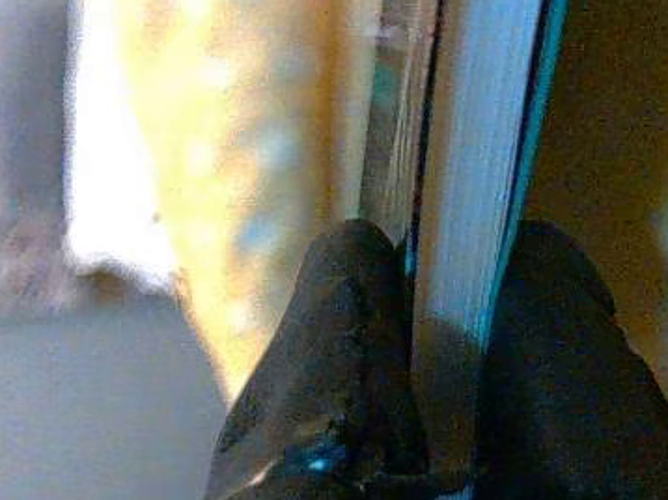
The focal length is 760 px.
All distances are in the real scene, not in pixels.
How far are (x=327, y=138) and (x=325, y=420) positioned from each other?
6.42 inches

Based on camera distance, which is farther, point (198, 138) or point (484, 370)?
point (198, 138)

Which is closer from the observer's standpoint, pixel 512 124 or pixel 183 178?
pixel 512 124

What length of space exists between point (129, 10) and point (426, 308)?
18.1cm

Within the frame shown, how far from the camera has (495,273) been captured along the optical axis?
7.1cm

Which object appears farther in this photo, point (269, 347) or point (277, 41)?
point (277, 41)

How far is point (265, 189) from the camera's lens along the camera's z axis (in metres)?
0.216

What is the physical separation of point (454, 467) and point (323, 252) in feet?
0.085

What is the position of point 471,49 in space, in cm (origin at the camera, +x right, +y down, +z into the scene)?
(1.2, -1.7, 6.4)

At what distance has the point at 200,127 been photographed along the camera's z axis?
0.721 ft

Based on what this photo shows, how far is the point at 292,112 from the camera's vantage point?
0.695 ft

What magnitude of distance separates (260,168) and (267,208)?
0.45 inches

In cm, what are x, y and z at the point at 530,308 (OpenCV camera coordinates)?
(1.9, 0.6, 7.0)

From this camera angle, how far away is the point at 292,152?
214 millimetres

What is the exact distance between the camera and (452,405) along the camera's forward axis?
7.5 centimetres

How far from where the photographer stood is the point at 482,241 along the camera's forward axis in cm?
7.0

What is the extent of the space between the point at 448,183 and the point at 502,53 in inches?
0.50

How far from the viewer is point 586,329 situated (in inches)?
2.69

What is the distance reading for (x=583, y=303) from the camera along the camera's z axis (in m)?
0.071

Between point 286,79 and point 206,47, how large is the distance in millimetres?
25

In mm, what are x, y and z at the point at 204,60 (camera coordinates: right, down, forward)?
(-37, -54, 215)
